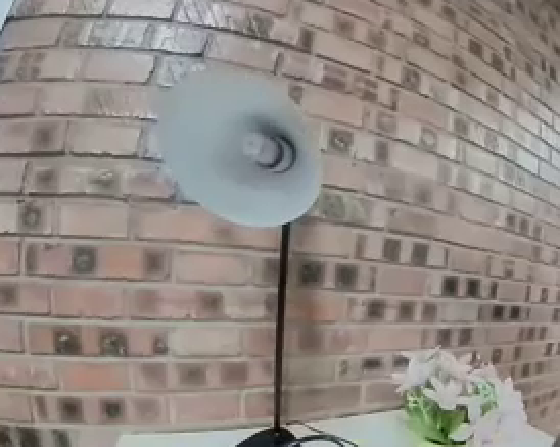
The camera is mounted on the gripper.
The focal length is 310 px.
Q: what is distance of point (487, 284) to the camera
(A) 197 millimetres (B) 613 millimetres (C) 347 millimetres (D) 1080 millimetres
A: B
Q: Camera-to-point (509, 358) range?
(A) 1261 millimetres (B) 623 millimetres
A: B
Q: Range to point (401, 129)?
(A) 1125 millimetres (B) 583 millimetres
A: B
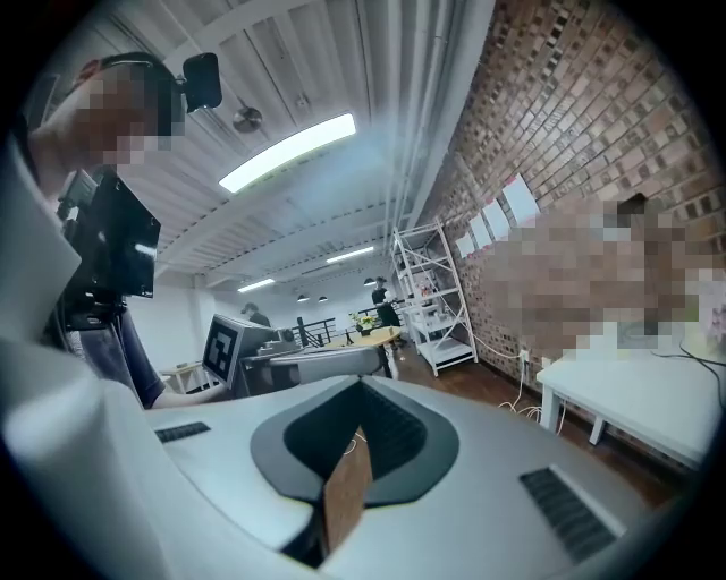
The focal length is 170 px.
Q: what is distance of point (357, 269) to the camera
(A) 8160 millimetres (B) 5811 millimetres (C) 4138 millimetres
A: C
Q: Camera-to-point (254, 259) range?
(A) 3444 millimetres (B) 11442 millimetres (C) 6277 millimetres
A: A
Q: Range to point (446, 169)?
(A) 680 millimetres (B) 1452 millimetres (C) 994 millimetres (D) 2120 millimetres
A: B
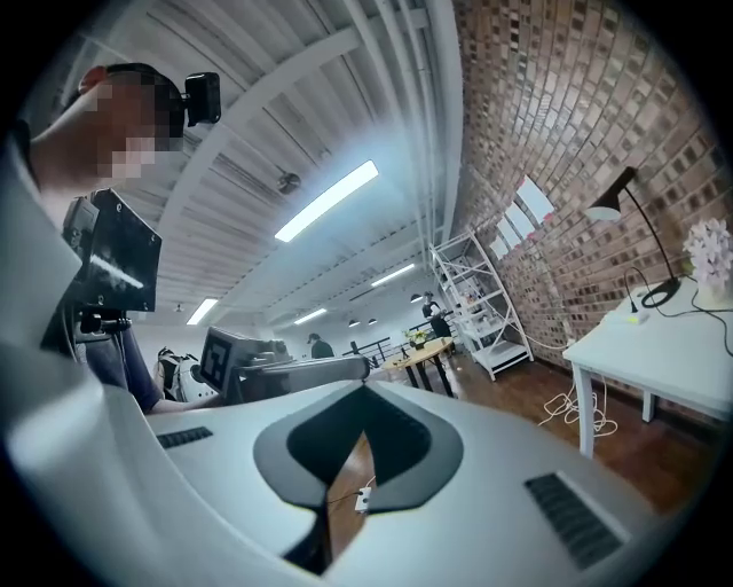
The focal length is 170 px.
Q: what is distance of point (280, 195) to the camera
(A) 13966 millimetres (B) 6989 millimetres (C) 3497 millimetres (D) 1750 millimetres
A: D
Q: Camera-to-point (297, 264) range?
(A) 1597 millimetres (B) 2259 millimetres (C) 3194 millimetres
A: C
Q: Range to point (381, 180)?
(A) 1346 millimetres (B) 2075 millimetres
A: B
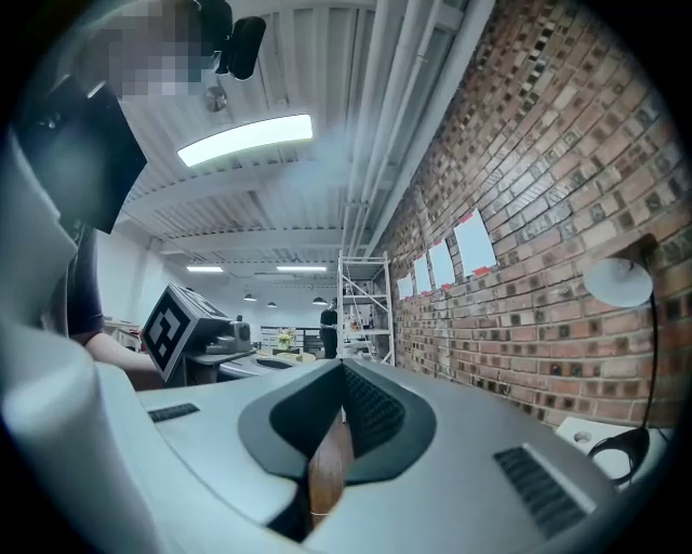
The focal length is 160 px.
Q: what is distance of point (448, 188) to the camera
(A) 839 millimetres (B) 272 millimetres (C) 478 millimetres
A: A
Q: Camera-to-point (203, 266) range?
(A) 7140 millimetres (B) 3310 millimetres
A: B
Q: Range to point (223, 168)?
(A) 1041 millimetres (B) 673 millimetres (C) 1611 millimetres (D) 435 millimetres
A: C
